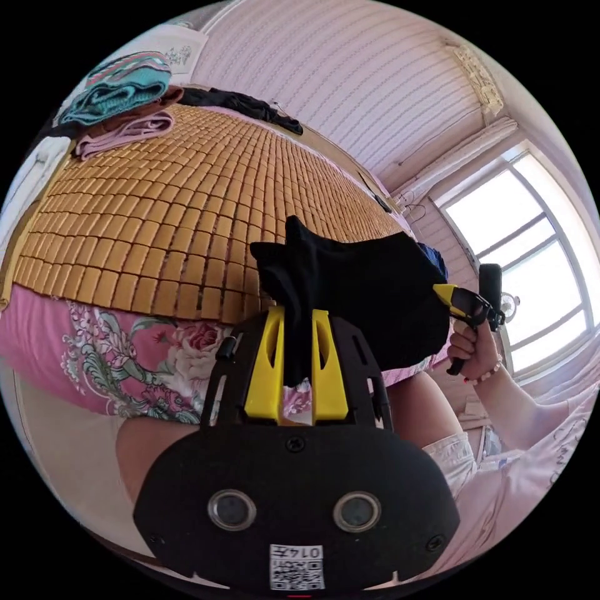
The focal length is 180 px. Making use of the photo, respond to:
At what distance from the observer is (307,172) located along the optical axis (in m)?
0.56

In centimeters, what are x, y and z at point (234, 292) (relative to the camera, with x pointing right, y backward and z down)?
(-8.9, -22.1, -1.8)

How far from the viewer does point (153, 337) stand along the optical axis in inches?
5.89

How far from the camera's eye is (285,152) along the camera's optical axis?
21.57 inches

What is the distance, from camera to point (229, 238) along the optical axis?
249mm

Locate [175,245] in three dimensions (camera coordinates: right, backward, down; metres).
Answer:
(-0.171, -0.194, -0.081)

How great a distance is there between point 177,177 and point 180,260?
0.20m

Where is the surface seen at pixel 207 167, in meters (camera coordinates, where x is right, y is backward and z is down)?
(-0.205, -0.279, -0.303)

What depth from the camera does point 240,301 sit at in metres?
0.22

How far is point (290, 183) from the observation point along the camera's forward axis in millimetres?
447

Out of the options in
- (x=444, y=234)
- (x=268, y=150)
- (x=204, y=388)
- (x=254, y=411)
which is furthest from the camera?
(x=444, y=234)

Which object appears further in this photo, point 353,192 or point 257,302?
point 353,192

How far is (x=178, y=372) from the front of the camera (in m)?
0.15

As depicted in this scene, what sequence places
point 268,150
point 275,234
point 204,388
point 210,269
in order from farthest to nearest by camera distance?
point 268,150 > point 275,234 > point 210,269 > point 204,388

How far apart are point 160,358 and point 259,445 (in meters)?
0.17

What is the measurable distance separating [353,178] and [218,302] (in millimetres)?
1229

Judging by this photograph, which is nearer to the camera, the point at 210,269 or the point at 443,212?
the point at 210,269

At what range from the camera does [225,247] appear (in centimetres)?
23.8

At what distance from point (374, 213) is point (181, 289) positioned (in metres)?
0.98

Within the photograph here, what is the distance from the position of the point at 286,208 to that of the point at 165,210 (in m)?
0.26

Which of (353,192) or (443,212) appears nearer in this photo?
(353,192)

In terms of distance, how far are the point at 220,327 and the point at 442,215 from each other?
8.527ft

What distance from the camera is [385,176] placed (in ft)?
6.08
